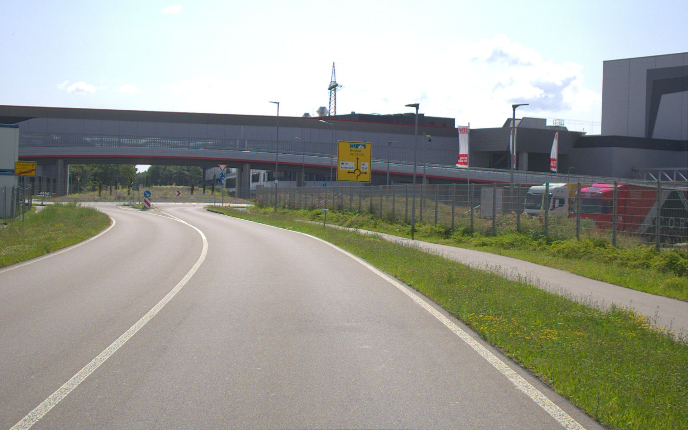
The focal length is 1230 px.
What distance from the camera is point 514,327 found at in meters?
13.4

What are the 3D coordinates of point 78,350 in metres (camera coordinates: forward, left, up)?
(11.86, 2.54, -1.34)

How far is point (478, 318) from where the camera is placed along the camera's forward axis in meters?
14.4

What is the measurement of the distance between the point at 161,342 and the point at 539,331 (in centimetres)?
435

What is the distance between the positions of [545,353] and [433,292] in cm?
706

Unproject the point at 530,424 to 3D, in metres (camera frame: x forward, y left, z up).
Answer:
(8.25, -1.27, -1.43)

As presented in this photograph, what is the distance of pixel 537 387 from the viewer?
9.83 m

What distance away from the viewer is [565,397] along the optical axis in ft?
31.1

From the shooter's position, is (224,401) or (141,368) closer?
(224,401)

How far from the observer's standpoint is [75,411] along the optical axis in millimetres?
8633

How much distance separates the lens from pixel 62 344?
12.3 m

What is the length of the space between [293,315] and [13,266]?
10.8m

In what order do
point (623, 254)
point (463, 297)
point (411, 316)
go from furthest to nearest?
point (623, 254)
point (463, 297)
point (411, 316)

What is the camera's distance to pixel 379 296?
17812 millimetres

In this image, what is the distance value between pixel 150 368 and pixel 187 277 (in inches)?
429

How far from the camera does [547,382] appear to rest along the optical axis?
34.0ft

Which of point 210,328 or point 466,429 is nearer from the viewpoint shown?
point 466,429

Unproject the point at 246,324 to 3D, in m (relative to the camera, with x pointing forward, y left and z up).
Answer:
(14.24, 1.11, -1.31)

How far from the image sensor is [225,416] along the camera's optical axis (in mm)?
8387

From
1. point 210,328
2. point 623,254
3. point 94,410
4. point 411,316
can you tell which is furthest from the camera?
point 623,254

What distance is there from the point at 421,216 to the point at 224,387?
42.9 meters

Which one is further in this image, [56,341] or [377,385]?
[56,341]

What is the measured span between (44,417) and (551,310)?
8.54 m
